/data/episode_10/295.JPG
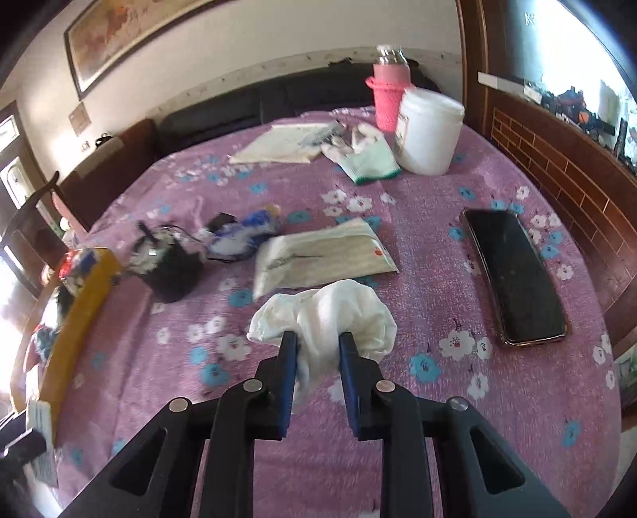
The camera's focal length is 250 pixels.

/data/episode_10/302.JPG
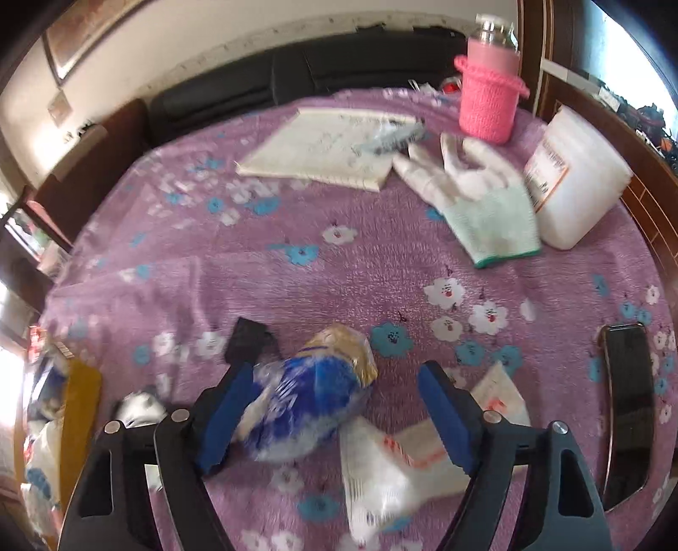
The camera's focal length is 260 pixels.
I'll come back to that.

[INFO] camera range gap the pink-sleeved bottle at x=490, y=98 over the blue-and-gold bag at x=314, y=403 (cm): 9
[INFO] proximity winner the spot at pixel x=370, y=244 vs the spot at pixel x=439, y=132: spot at pixel x=370, y=244
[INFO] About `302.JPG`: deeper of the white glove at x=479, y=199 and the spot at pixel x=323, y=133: spot at pixel x=323, y=133
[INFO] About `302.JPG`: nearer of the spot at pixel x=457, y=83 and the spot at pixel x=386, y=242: spot at pixel x=386, y=242
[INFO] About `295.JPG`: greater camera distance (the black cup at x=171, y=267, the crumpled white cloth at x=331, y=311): black cup
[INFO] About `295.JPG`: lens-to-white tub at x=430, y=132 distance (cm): 24
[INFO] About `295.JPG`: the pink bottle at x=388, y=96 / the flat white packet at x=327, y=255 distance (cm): 37
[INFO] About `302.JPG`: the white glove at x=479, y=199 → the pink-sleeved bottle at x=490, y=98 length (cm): 18
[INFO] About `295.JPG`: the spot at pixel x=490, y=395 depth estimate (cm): 12
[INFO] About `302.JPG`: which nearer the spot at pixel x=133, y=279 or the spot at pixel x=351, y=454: spot at pixel x=351, y=454
